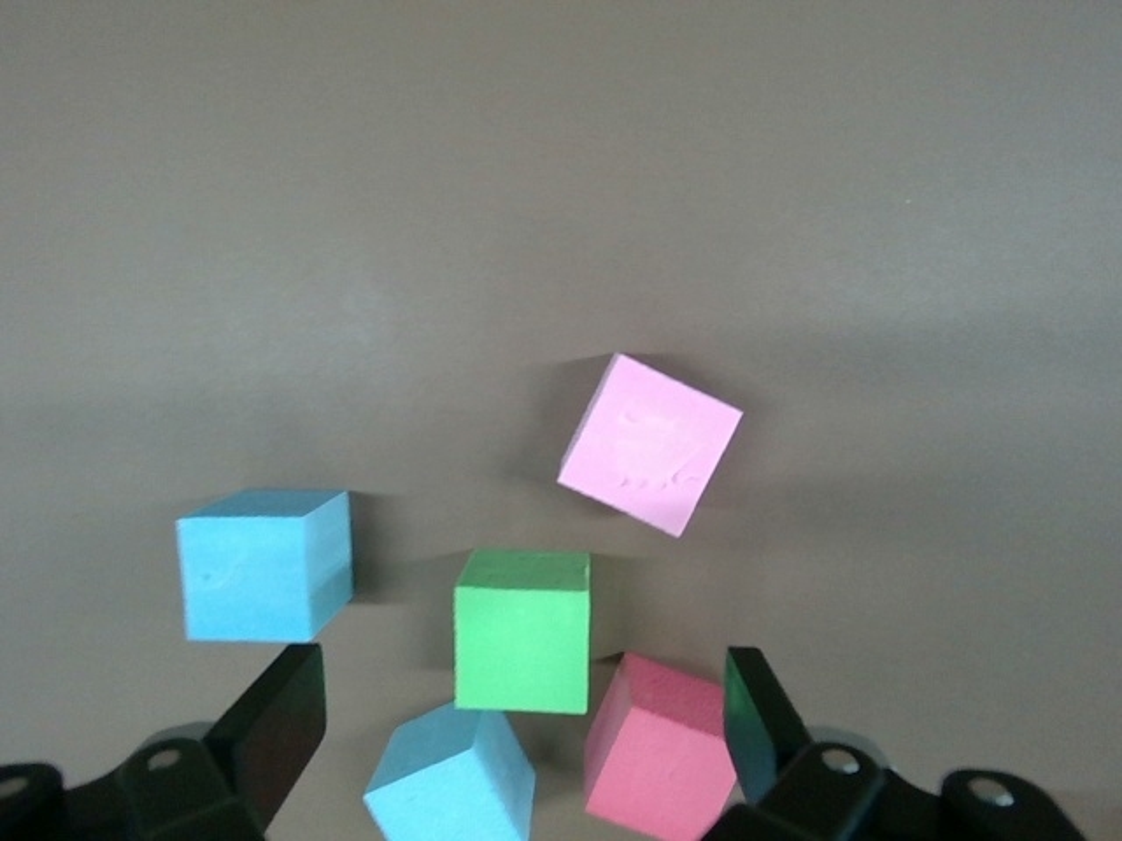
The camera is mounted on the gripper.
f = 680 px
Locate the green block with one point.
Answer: column 523, row 631
